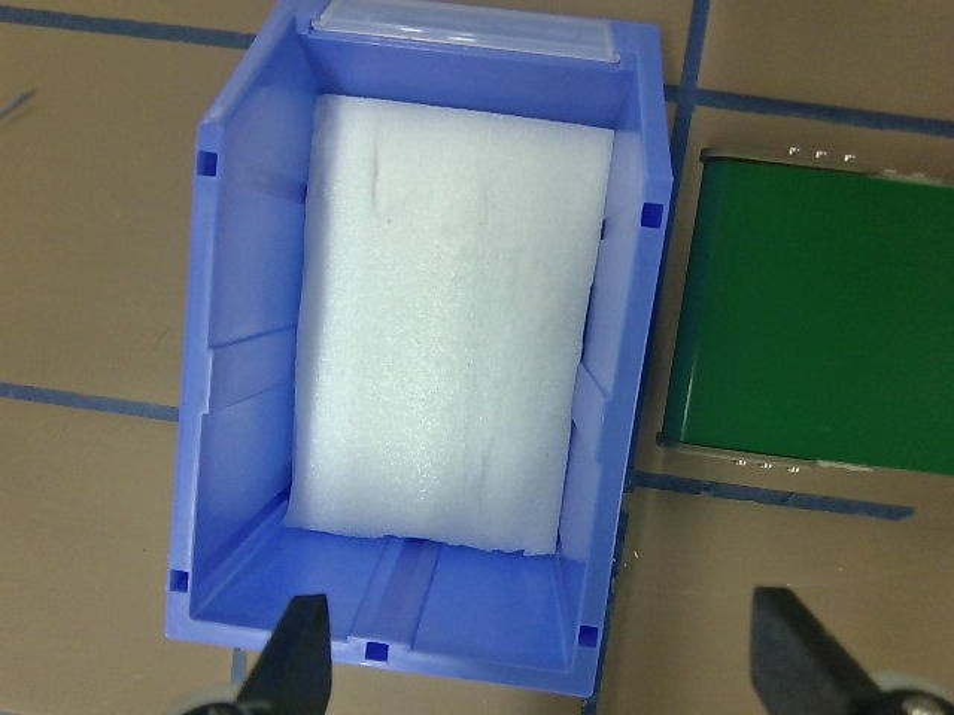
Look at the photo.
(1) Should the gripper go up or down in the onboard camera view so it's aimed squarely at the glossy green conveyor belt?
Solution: To be aimed dead at the glossy green conveyor belt, I should move in my camera view up.
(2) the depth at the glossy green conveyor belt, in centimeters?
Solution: In this image, the depth of the glossy green conveyor belt is roughly 36.7 cm.
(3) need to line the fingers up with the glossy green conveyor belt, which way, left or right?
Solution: To reach the glossy green conveyor belt, the hand has to go right.
